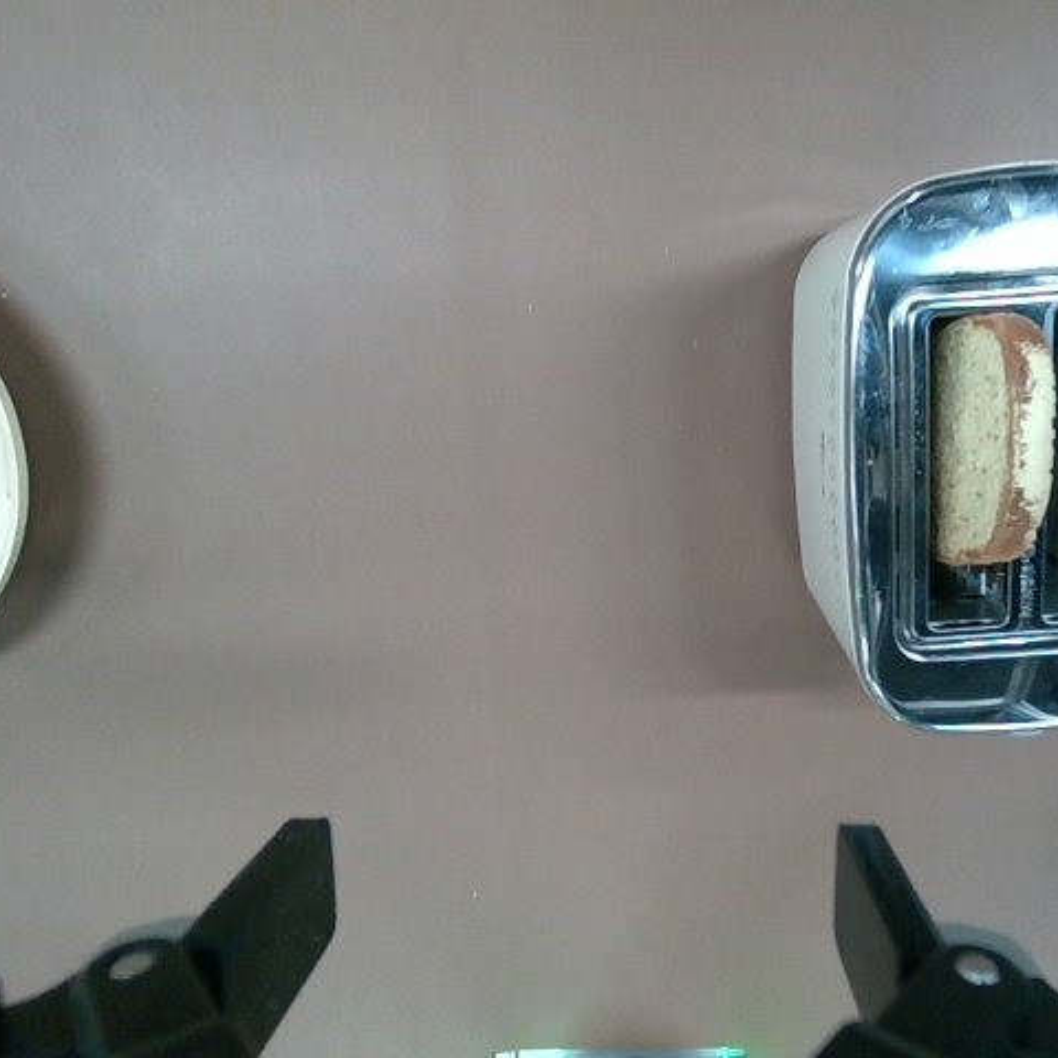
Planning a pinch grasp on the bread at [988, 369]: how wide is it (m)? 0.050
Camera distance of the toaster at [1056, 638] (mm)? 386
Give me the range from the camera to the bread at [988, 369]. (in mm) 344
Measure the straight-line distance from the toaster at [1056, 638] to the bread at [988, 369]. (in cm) 13.1
